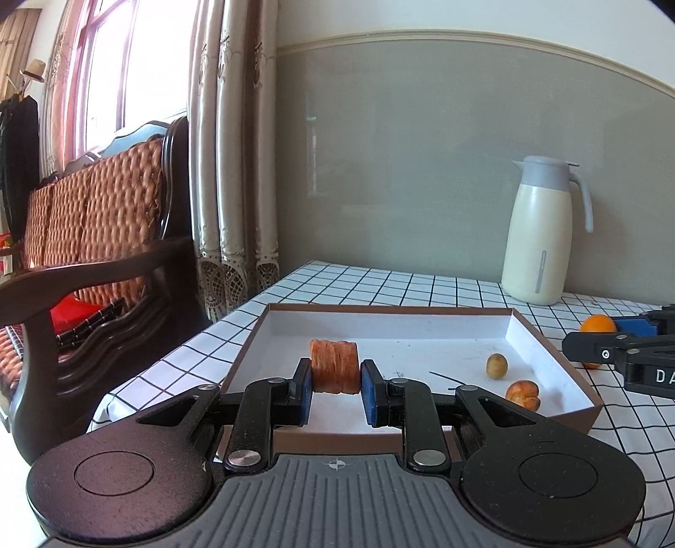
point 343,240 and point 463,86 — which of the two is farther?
point 343,240

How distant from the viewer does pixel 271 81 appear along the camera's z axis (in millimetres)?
602

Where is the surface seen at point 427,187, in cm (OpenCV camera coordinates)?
(19.5, -22.6, 64.3)

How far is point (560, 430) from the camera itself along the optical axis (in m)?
0.061

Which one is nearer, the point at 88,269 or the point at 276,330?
the point at 276,330

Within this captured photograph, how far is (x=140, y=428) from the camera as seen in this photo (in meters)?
0.064

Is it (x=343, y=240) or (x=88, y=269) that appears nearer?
(x=88, y=269)

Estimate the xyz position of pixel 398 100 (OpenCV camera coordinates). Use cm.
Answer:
(13.3, -42.3, 59.9)

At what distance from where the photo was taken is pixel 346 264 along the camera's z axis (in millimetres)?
763

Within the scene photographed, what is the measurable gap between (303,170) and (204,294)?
0.391m

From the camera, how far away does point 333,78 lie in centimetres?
62.3

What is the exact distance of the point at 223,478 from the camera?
5.6cm

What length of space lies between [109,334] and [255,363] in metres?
0.517

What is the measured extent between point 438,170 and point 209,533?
70.0cm

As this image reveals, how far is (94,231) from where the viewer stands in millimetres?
817

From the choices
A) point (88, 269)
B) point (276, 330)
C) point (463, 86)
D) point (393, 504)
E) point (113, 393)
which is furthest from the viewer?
point (463, 86)

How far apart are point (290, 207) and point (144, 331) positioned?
0.481 m

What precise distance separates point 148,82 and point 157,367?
128.8 centimetres

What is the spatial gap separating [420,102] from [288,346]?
573mm

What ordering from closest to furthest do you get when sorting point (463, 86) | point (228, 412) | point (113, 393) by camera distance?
point (228, 412) → point (113, 393) → point (463, 86)

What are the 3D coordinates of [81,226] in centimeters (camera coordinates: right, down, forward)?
(-95.7, -24.5, 86.9)

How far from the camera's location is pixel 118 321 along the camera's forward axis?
0.621m

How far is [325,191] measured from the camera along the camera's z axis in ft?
2.371
